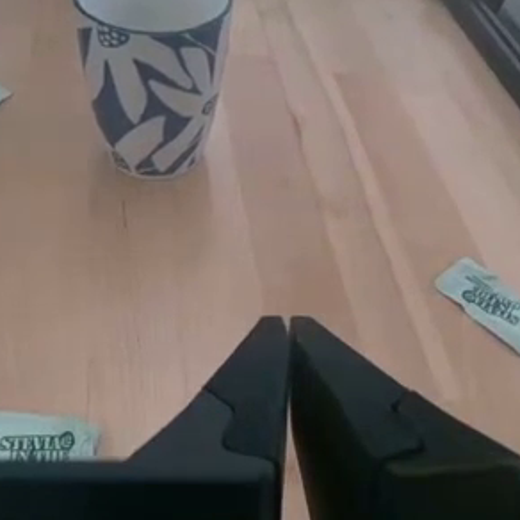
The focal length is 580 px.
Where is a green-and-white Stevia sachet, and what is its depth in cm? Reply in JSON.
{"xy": [469, 284], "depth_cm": 34.1}
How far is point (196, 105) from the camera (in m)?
0.327
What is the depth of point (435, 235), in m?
0.363
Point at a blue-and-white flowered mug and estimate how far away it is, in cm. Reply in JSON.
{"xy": [152, 2], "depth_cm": 33.7}
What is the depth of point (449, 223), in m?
0.372
